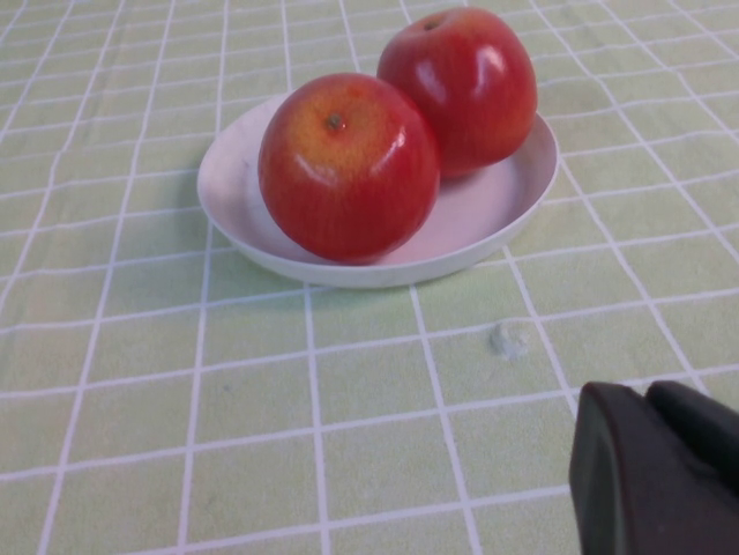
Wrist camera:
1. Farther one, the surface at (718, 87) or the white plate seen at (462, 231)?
the surface at (718, 87)
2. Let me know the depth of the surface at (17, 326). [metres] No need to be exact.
approx. 0.33 m
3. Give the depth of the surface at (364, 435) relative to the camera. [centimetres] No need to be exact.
approx. 26 cm
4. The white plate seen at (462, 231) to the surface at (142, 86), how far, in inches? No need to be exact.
approx. 11 in
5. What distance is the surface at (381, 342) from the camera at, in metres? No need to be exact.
approx. 0.30 m
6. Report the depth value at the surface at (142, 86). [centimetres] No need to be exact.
approx. 50 cm
